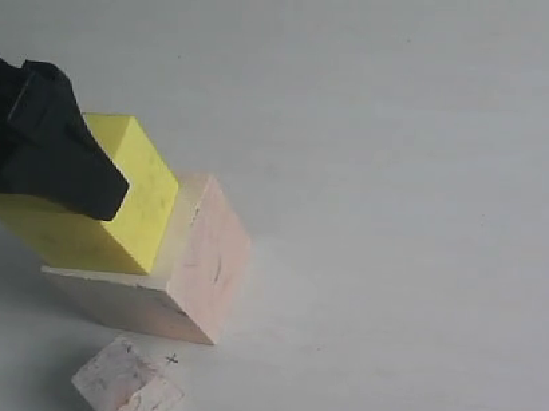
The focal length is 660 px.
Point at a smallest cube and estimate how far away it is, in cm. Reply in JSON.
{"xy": [125, 387], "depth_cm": 37.9}
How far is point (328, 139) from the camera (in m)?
0.489
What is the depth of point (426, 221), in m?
0.447
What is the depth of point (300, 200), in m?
0.469
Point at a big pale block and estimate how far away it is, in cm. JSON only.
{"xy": [181, 301], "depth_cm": 37.6}
